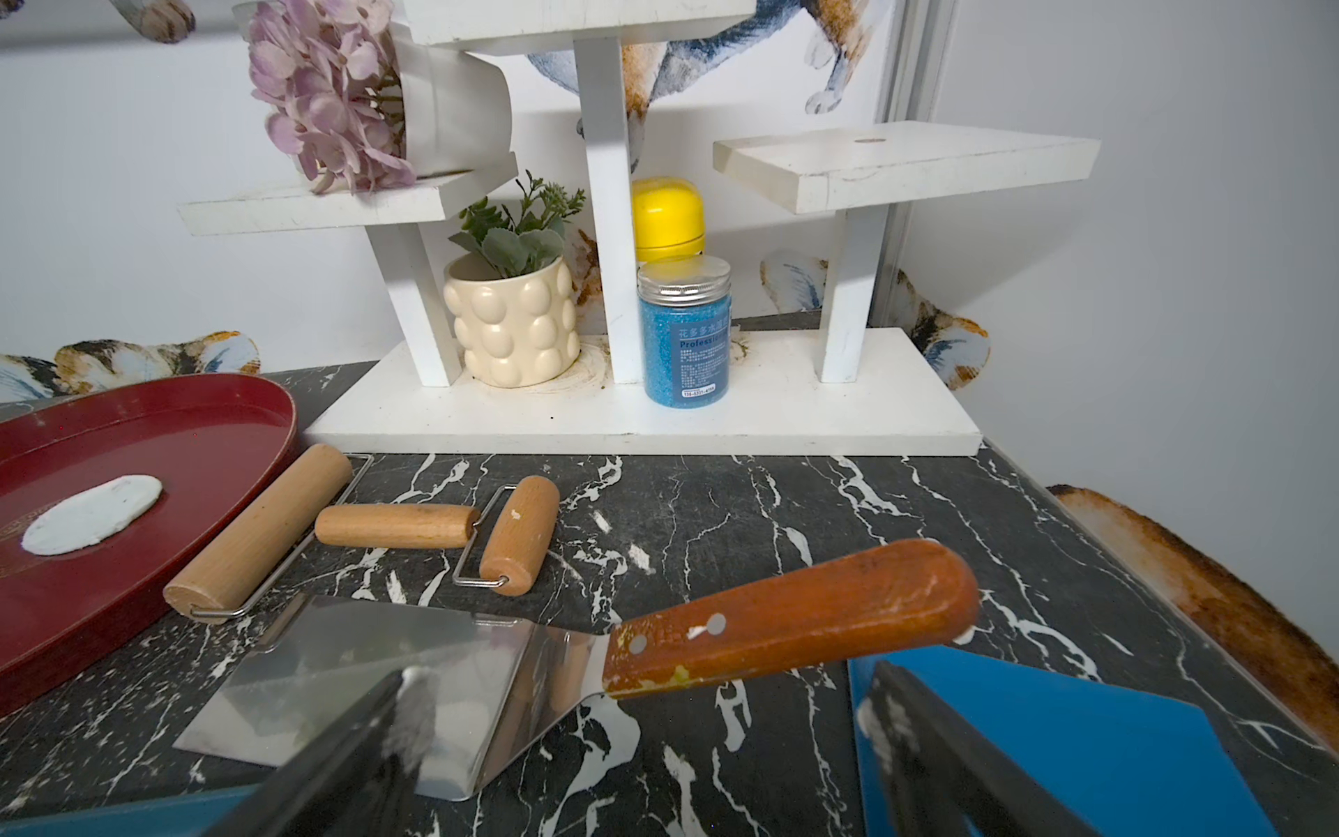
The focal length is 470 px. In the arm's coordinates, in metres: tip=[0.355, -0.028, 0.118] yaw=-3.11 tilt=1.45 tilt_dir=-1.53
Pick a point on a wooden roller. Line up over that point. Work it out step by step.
Wooden roller: pixel (395, 526)
Spot straight below the gripper: below the image
Error right in the image ~ -0.145 m
Error up in the image ~ 0.132 m
Image right, in the arm's axes = (cos(yaw), sin(yaw)) = (cos(-3.11), sin(-3.11)) = (-1.000, -0.032)
Image up, in the arm's axes = (-sin(yaw), cos(yaw)) = (0.032, -1.000)
Move = error right * image right + error up * image up = -0.145 * (-1.000, -0.032) + 0.132 * (0.032, -1.000) = (0.149, -0.127) m
New position = tip + move = (0.355, -0.028) + (0.149, -0.127) = (0.504, -0.155) m
Distance to move = sqrt(0.149**2 + (-0.127)**2) = 0.196 m
Lined up already (within 0.02 m)? 0.196 >= 0.02, so no
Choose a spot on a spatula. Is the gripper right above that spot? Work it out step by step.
Spatula: pixel (790, 619)
Spot straight below the gripper: below the image
Error right in the image ~ 0.038 m
Error up in the image ~ 0.030 m
Image right, in the arm's axes = (cos(yaw), sin(yaw)) = (cos(-3.11), sin(-3.11)) = (-1.000, -0.032)
Image up, in the arm's axes = (-sin(yaw), cos(yaw)) = (0.032, -1.000)
Move = error right * image right + error up * image up = 0.038 * (-1.000, -0.032) + 0.030 * (0.032, -1.000) = (-0.037, -0.031) m
New position = tip + move = (0.355, -0.028) + (-0.037, -0.031) = (0.318, -0.059) m
Distance to move = sqrt((-0.037)**2 + (-0.031)**2) = 0.048 m
Lined up (within 0.02 m)? 0.048 >= 0.02, so no
